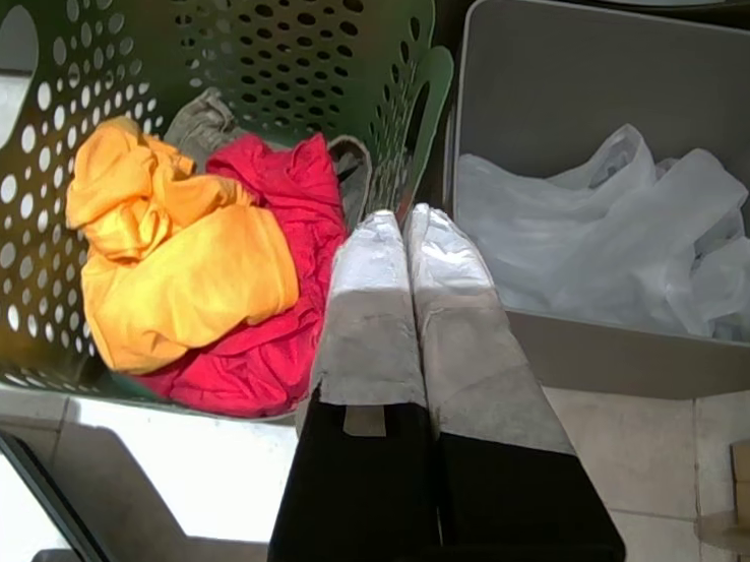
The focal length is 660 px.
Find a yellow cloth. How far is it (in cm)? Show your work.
Position in the image: (187, 272)
Opposite edges: (112, 119), (213, 341)
Apparent size = √((213 − 112)² + (341 − 119)²) = 244 px
Physical size ≈ 20.9 cm
Distance from the camera = focal length × physical size / apparent size = 660 × 20.9 / 244 = 56.5 cm
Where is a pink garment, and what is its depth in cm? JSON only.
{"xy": [241, 377], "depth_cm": 57.6}
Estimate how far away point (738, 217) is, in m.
0.576
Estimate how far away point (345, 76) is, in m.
0.645
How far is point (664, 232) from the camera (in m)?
0.542
